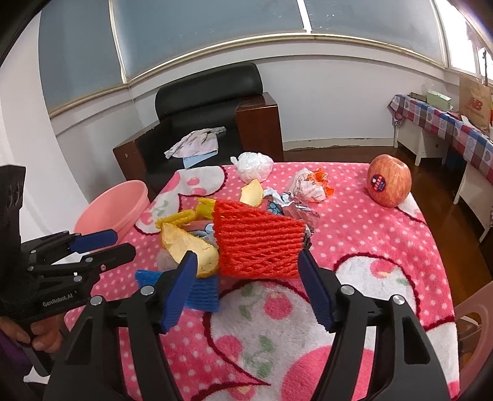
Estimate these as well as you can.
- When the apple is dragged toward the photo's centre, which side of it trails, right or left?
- Right
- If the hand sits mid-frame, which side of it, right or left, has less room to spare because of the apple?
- Right
